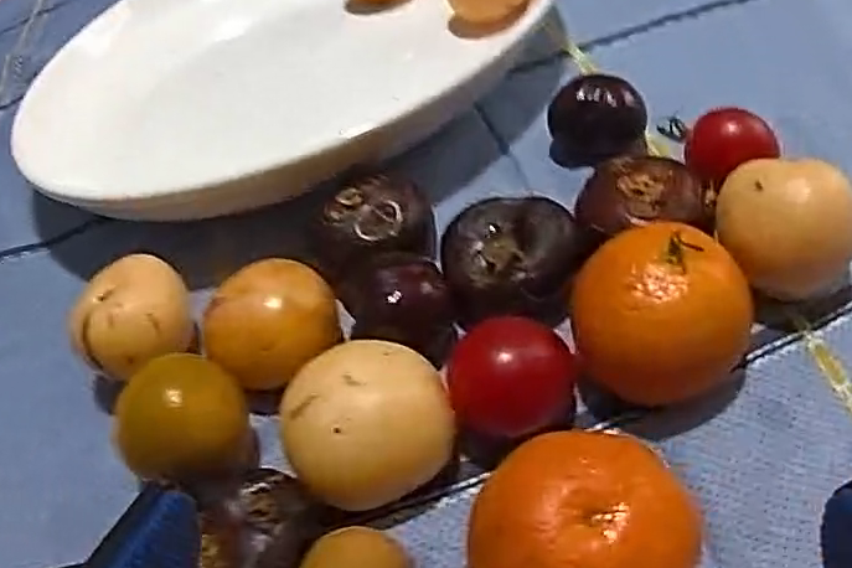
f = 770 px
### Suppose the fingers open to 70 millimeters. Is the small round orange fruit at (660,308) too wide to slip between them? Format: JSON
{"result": false}

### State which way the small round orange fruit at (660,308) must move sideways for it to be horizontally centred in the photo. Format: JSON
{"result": "left"}

